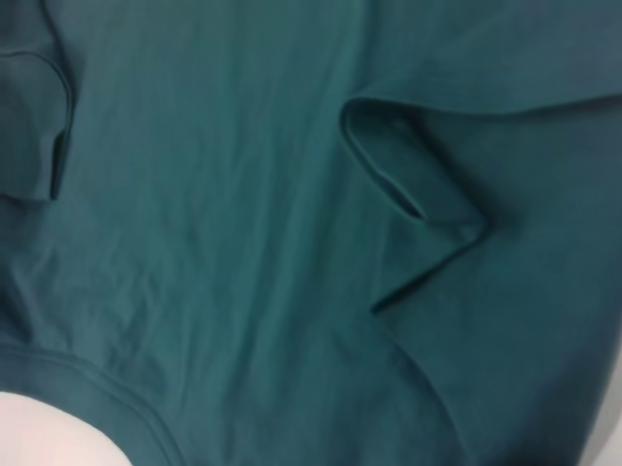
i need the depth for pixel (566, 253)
Approximately 203 millimetres
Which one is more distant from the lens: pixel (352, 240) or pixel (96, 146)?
Pixel (96, 146)
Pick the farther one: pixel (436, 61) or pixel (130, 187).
Pixel (130, 187)
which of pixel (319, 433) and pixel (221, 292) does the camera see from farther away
Pixel (221, 292)
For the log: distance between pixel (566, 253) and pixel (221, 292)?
Approximately 157 millimetres
